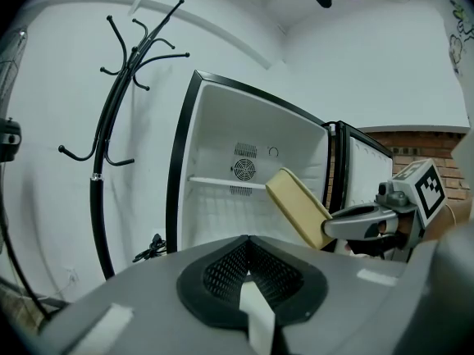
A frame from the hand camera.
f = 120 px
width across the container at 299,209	5 centimetres
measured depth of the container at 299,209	18 centimetres
